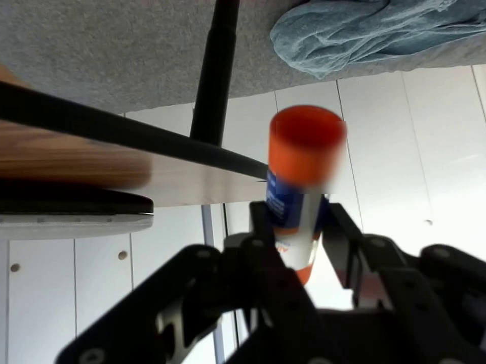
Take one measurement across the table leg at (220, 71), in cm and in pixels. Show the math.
Real span ≈ 3.0 cm
Endpoints: (201, 69), (231, 73)
Span in the image = √((231 - 201)² + (73 - 69)²) = 30 px
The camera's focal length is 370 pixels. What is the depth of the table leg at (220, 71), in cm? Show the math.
Depth = focal length × real span / span in the image = 370 × 3.0 / 30 = 37.0 cm
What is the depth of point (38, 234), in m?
0.245
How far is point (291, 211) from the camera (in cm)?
14.8
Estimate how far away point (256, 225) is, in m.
0.142
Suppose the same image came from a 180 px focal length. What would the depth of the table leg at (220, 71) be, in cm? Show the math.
Depth = focal length × real span / span in the image = 180 × 3.0 / 30 = 18.0 cm
